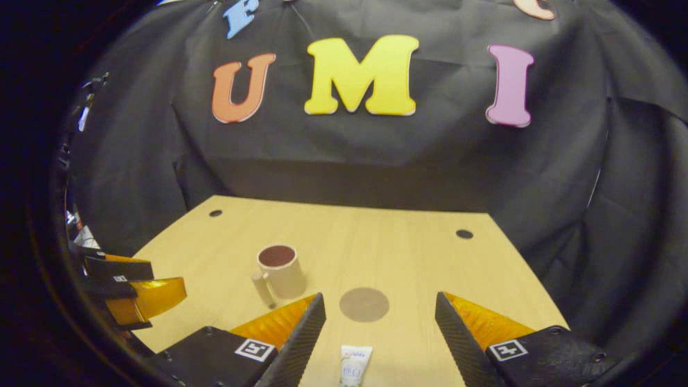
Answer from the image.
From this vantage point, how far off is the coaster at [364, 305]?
13.9 in.

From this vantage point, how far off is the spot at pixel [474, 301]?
12.7 in.

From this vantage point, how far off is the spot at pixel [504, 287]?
13.3 in.

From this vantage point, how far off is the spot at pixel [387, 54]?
21.1 in.

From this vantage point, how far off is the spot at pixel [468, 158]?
23.1 in.

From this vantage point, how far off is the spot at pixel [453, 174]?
24.5 in.

